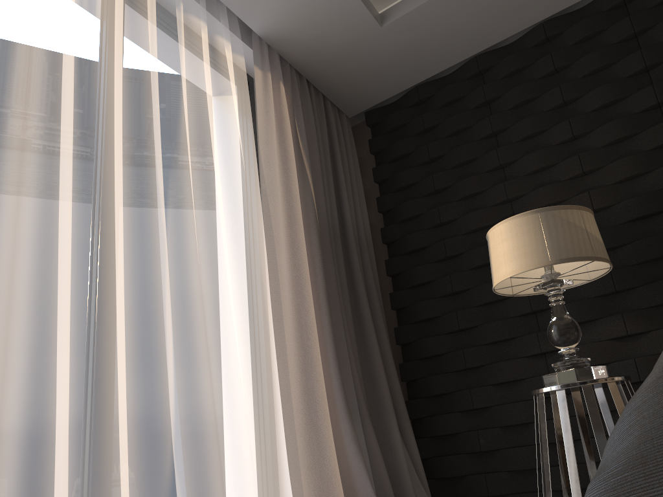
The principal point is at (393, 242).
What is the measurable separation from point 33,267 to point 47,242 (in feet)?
0.24

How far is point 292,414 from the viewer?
233cm

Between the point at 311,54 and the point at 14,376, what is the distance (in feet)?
7.17

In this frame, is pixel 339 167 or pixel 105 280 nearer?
pixel 105 280

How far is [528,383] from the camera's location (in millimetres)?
2702

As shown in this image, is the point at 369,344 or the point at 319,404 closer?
the point at 319,404

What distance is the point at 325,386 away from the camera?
8.27ft

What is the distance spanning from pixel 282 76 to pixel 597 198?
1.75 m

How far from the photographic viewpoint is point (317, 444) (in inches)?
92.2

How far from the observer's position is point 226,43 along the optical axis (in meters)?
2.60

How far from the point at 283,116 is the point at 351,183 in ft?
2.32

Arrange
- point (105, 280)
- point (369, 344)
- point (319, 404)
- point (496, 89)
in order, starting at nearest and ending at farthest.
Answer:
1. point (105, 280)
2. point (319, 404)
3. point (369, 344)
4. point (496, 89)

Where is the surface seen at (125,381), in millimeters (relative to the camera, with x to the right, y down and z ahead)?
(-762, 394, 1618)

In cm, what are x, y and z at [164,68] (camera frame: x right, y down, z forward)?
(-89, -68, 222)

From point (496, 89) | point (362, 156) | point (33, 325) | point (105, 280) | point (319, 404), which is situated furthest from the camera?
point (362, 156)

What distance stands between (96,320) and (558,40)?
101 inches

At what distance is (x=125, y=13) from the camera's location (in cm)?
212

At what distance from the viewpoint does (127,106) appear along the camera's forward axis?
2.01 m

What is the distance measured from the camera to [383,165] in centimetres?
347

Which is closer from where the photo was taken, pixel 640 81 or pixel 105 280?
pixel 105 280

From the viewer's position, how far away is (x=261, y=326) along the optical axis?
91.2 inches

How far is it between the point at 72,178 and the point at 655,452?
178 centimetres

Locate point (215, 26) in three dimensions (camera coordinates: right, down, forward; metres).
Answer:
(-0.81, -0.98, 2.58)
